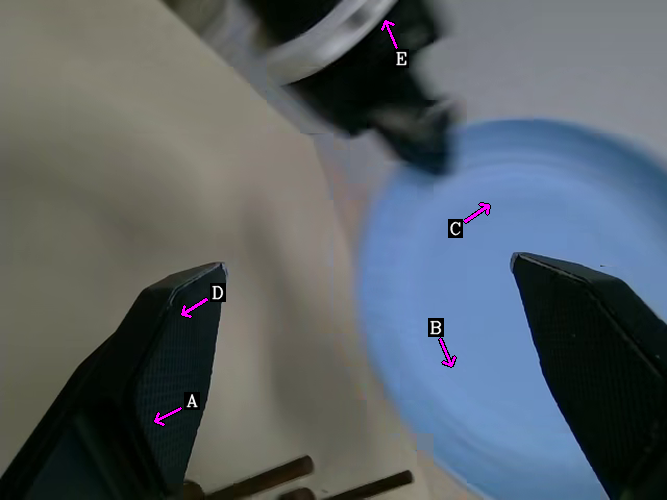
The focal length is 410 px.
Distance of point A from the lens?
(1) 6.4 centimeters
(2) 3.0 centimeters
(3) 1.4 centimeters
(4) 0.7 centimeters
(1)
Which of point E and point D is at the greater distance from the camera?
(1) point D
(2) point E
(2)
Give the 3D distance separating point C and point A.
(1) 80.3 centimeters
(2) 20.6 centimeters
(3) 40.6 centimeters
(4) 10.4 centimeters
(2)
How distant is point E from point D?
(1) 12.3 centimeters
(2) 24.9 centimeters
(1)
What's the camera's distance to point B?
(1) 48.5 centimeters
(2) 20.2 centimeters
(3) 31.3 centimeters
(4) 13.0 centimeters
(2)
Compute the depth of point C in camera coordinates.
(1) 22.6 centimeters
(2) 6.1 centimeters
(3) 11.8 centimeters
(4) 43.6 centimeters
(1)
